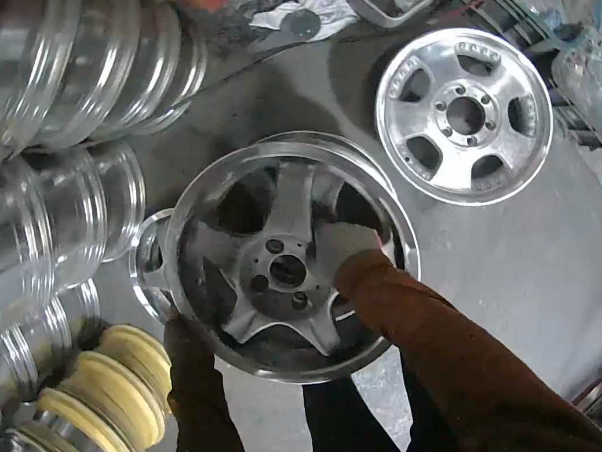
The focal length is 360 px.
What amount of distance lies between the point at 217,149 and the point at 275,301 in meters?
0.673

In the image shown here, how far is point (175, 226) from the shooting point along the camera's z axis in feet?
1.794

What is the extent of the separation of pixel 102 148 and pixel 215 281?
722 millimetres

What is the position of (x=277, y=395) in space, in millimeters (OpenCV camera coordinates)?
(-110, 660, 1296)

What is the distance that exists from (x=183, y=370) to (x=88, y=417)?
1.986 feet

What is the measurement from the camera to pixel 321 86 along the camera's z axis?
97.1cm

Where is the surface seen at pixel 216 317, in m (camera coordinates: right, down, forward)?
(-0.165, 0.167, 0.649)

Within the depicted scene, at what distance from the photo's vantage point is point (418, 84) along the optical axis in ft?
3.098

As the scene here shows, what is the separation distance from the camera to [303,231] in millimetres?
510

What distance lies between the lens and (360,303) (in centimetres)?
41.4

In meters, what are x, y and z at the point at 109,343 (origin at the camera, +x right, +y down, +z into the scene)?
(-0.751, 0.405, 1.162)

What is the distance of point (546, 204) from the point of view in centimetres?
91.8

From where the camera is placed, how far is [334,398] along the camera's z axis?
698mm

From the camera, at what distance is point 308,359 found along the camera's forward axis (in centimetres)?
58.5

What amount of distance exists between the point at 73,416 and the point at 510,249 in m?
1.414

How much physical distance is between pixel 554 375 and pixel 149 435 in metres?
1.527

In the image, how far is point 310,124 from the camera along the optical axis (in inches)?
39.68
